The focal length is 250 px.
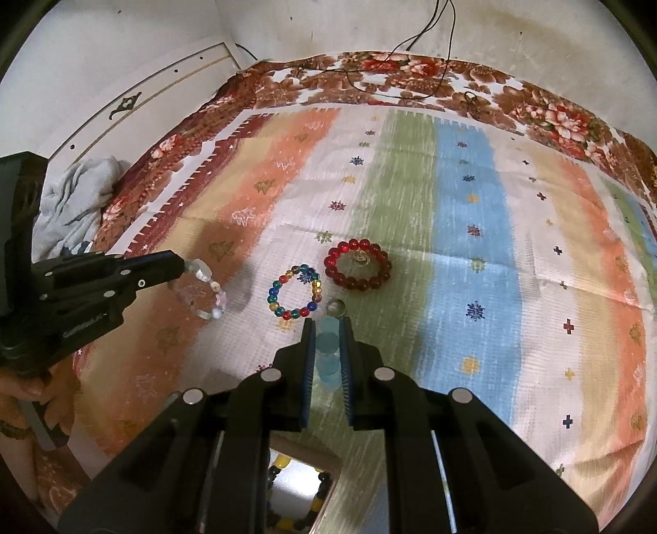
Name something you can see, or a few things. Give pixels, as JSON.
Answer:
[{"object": "light blue bead bracelet", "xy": [327, 349]}, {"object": "multicoloured bead bracelet", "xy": [294, 291]}, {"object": "small open box", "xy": [299, 493]}, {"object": "small ring", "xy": [337, 307]}, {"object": "dark red bead bracelet", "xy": [356, 267]}]

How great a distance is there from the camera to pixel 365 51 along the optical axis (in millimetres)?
698

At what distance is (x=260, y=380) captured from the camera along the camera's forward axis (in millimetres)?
73

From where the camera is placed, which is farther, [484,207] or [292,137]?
[292,137]

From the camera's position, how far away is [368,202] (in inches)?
13.40

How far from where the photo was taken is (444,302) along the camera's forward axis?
0.244 meters

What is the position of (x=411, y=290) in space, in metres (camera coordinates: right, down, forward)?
(0.088, 0.026, 0.258)

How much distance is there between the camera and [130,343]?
0.808 feet

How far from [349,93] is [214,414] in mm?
751

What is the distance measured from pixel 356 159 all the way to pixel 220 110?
56.6cm

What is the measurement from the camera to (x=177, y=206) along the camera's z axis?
1.325 ft

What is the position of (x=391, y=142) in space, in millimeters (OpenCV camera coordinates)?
(118, -232, 423)

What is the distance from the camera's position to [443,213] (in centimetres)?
31.2

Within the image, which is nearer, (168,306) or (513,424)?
(513,424)

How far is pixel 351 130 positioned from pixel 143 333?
1.668ft

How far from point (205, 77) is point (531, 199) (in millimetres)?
1157

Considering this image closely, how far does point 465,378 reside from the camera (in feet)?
0.641

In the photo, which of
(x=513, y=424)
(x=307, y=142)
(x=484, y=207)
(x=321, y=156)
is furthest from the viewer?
(x=307, y=142)
